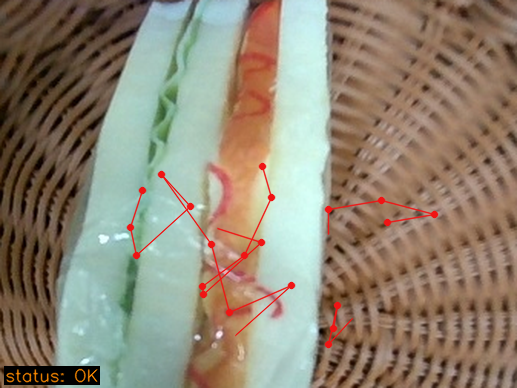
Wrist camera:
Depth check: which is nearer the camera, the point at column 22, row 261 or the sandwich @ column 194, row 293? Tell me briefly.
The sandwich @ column 194, row 293, by the look of it.
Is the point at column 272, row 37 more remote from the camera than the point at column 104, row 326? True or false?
True
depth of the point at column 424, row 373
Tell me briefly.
I'd say 196 mm.
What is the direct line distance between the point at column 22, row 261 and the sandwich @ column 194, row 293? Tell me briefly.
About 125 mm, straight-line.
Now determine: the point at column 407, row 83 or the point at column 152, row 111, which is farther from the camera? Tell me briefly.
The point at column 407, row 83 is the farther one.
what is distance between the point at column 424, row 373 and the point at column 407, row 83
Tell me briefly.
Around 94 mm.
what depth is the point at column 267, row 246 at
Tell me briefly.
115 mm or so.
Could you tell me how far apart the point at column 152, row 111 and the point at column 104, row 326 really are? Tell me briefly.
Just about 52 mm.
